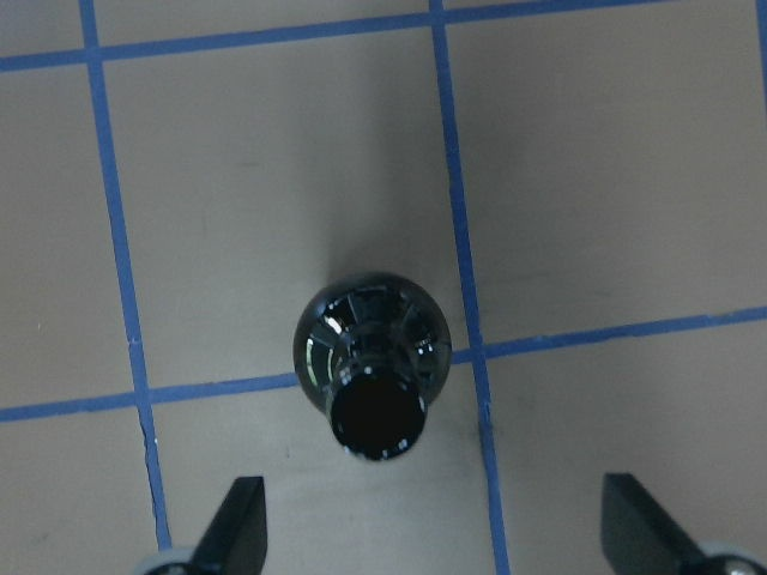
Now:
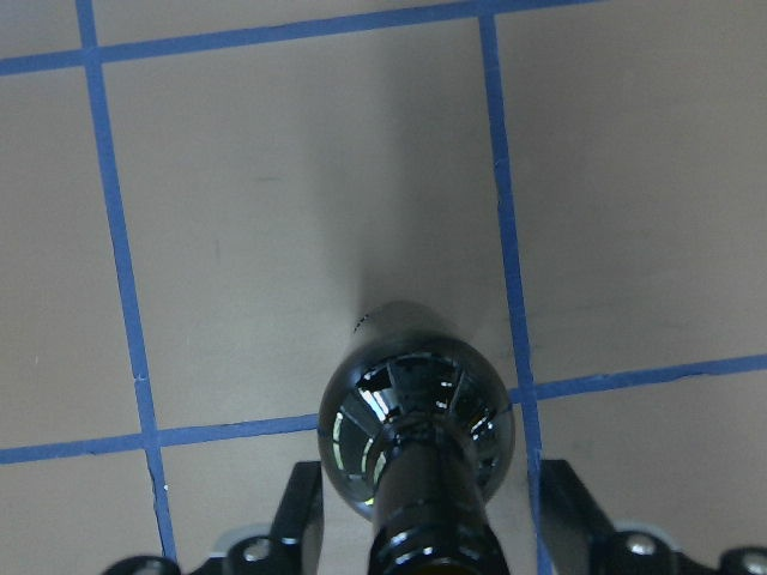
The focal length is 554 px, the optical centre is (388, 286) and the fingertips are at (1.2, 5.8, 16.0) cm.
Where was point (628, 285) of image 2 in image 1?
[563, 258]
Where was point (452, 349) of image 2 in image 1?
[404, 286]
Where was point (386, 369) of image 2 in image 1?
[347, 299]
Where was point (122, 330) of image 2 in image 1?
[118, 299]
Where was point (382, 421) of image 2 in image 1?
[340, 332]
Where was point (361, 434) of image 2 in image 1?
[324, 349]
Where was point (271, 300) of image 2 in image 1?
[252, 271]
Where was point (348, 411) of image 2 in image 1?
[315, 336]
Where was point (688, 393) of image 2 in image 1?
[615, 352]
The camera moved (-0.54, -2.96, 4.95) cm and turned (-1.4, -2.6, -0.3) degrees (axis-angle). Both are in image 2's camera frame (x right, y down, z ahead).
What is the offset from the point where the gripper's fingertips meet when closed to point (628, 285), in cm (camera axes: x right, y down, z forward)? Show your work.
Same point in image 1: (563, 258)
Lens distortion: small
Corrected for the turn = (563, 258) rotated by (1.4, 2.6, 0.3) degrees = (592, 245)
Disparity in y = 245 - 285 = -40 px
Pixels from centre = 245 - 286 = -41 px
Depth = (focal length · move down - pixels from centre · move ahead) / disparity = (554 · (-2.96) - (-41) · 4.95) / (-40) = (-1639.84 - (-202.95)) / (-40) = -1436.89 / (-40) = 35.9 cm
Right of the camera = (x - centre x) · depth / focal length = (628 - 388) · 35.9 / 554 = 15.6 cm
Down from the camera = (y - centre y) · depth / focal length = (285 - 286) · 35.9 / 554 = -0.1 cm
Offset = (right, down, depth) - fingertips = (15.6, -0.1, 35.9) - (1.2, 5.8, 16.0) = (14.4, -5.9, 19.9) cm
Between the fingers? no
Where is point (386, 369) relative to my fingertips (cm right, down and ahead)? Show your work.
Same point in image 1: (347, 299)
Lens distortion: small
Corrected for the turn = (347, 299) rotated by (1.4, 2.6, 0.3) degrees = (372, 285)
Disparity in y = 285 - 369 = -84 px
Pixels from centre = 285 - 286 = -1 px
Depth = (focal length · move down - pixels from centre · move ahead) / disparity = (554 · (-2.96) - (-1) · 4.95) / (-84) = (-1639.84 - (-4.95)) / (-84) = -1634.89 / (-84) = 19.5 cm
Right of the camera = (x - centre x) · depth / focal length = (386 - 388) · 19.5 / 554 = -0.1 cm
Down from the camera = (y - centre y) · depth / focal length = (369 - 286) · 19.5 / 554 = 2.9 cm
Offset = (right, down, depth) - fingertips = (-0.1, 2.9, 19.5) - (1.2, 5.8, 16.0) = (-1.3, -2.9, 3.5) cm
Between the fingers? no
